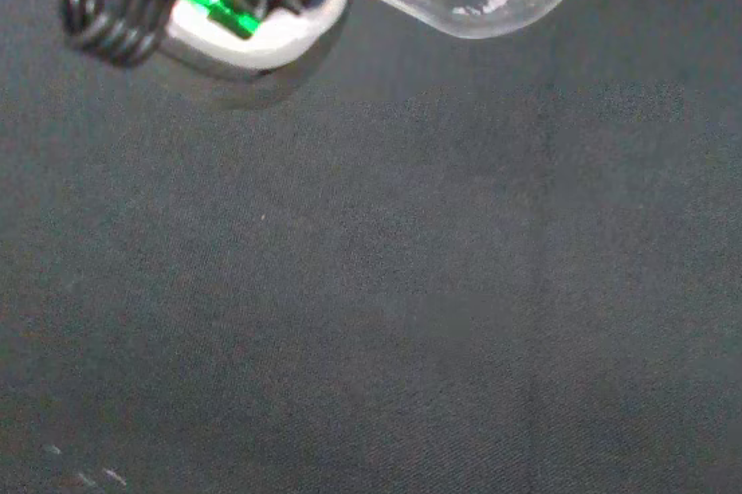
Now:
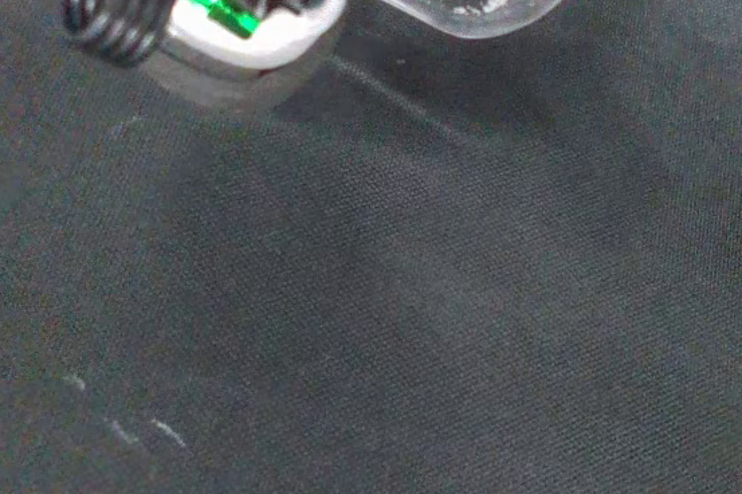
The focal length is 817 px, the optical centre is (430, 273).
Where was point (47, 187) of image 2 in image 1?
[29, 326]
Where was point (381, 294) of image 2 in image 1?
[255, 376]
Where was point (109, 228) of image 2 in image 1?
[71, 350]
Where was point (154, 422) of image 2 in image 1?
[105, 470]
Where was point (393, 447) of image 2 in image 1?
[265, 476]
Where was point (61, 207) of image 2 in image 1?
[38, 339]
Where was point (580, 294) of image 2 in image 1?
[390, 364]
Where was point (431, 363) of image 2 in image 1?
[289, 419]
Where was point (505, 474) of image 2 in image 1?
[340, 487]
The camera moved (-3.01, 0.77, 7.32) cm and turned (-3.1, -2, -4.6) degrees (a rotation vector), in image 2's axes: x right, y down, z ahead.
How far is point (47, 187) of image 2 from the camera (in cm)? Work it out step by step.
Match in image 1: (29, 326)
Lens distortion: small
With the camera's turn undone = (29, 326) rotated by (3.1, 2, 4.6) degrees = (63, 251)
Parallax in y = 251 - 187 = 64 px
Pixels from centre = 251 - 273 = -22 px
Depth = (focal length · move down - pixels from centre · move ahead) / parallax = (817 · 0.77 - (-22) · 7.32) / 64 = (629.09 - (-161.04)) / 64 = 790.13 / 64 = 12.3 cm
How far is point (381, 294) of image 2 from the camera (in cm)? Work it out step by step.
Match in image 1: (255, 376)
Lens distortion: small
With the camera's turn undone = (255, 376) rotated by (3.1, 2, 4.6) degrees = (280, 318)
Parallax in x = 280 - 381 = -101 px
Pixels from centre = 280 - 430 = -150 px
Depth = (focal length · move right - pixels from centre · move ahead) / parallax = (817 · (-3.01) - (-150) · 7.32) / (-101) = (-2459.17 - (-1098)) / (-101) = -1361.17 / (-101) = 13.5 cm
